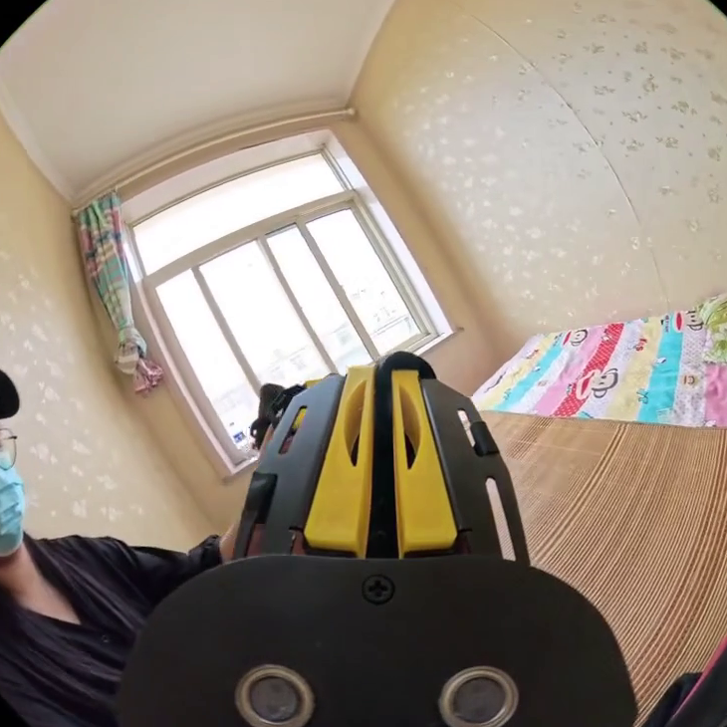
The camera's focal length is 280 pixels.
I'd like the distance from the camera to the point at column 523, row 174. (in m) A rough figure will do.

0.9

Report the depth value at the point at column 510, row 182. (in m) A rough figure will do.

1.0

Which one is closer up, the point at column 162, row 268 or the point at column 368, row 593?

point at column 368, row 593

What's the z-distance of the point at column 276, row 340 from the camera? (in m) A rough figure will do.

1.5

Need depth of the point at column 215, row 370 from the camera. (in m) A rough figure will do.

1.3

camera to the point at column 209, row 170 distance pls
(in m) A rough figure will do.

1.3

